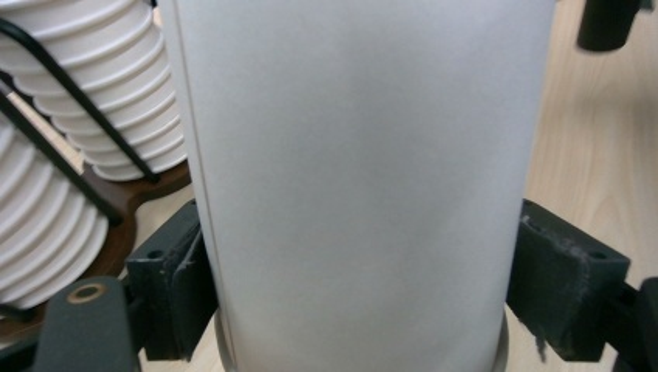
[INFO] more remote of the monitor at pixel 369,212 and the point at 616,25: Not in the image
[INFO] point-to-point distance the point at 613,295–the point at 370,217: 5 cm
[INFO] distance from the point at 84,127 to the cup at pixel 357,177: 21 cm
